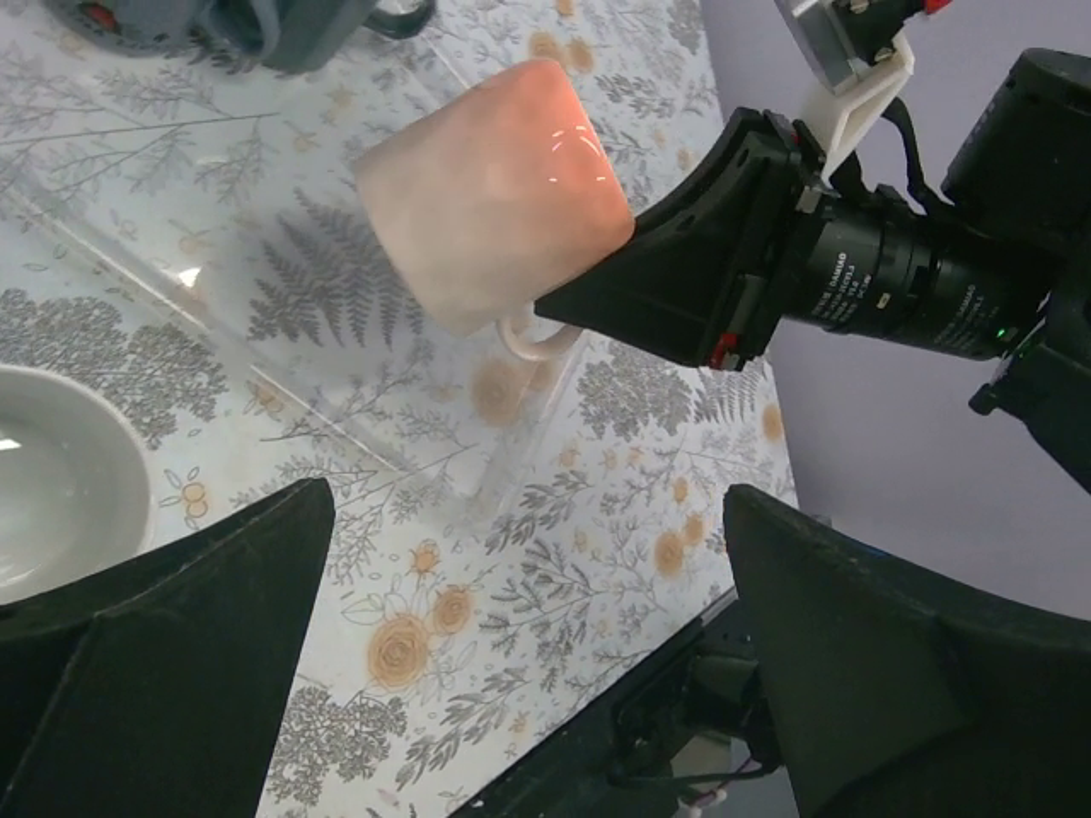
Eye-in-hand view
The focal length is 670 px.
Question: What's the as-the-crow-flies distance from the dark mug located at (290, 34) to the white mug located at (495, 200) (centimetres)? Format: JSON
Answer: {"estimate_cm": 17.4}

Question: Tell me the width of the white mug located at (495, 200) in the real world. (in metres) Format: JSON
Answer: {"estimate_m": 0.088}

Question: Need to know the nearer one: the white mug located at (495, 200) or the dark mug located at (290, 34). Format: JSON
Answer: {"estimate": "white mug"}

